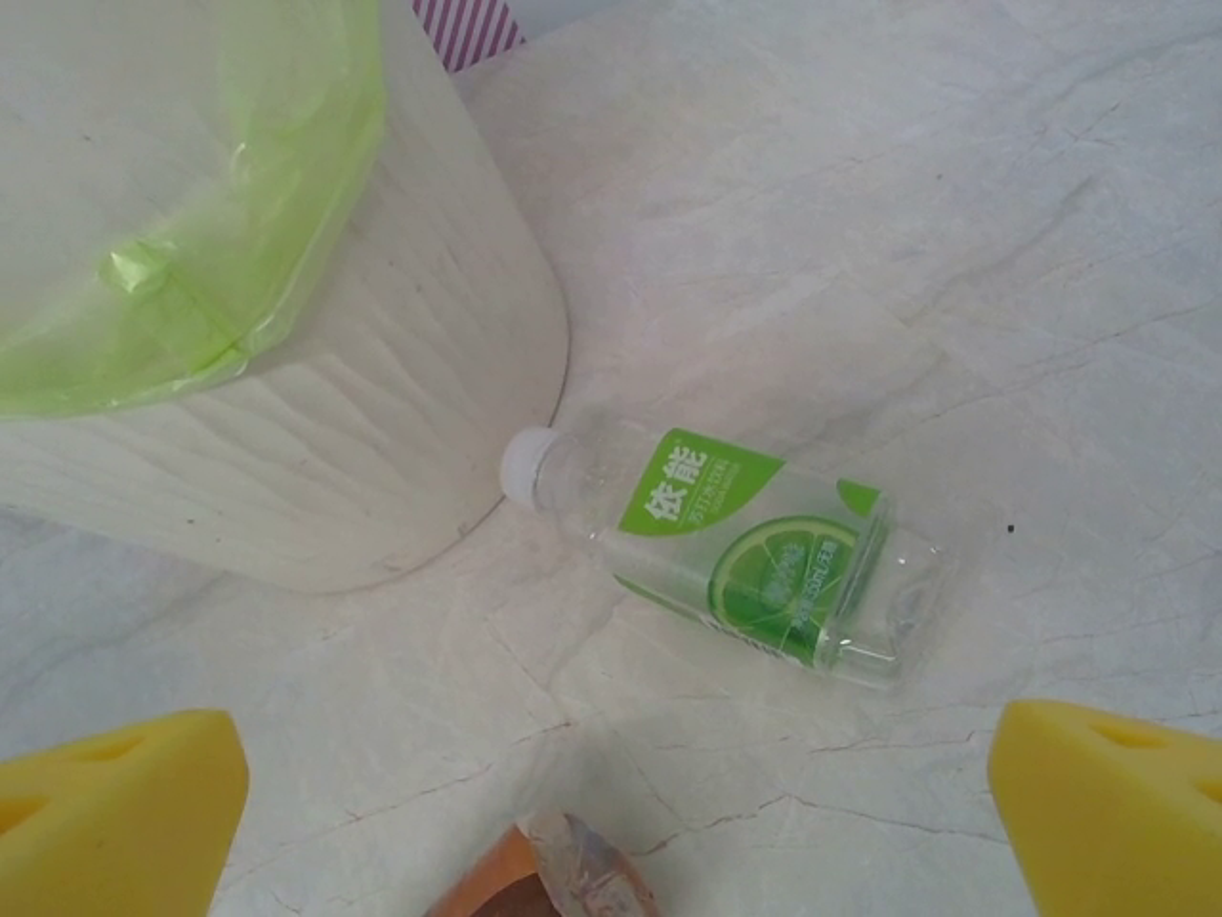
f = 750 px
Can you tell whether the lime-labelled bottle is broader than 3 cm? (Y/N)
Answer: Y
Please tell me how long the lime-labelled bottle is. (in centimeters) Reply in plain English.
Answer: I'd guess 15.6 cm.
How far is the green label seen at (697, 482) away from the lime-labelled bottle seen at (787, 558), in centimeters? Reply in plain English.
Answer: Looks like 3.8 cm.
